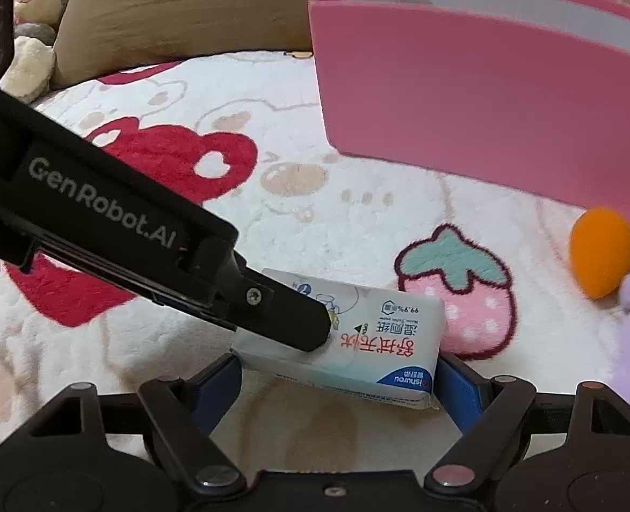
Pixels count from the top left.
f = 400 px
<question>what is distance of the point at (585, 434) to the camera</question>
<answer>5.6 cm or so.</answer>
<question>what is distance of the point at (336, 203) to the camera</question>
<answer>24.8 cm or so.</answer>
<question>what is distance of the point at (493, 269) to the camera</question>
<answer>19.5 cm or so.</answer>
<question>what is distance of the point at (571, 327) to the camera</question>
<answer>16.4 cm or so.</answer>
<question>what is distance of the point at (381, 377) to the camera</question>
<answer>11.7 cm or so.</answer>
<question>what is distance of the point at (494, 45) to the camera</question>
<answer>17.3 cm or so.</answer>
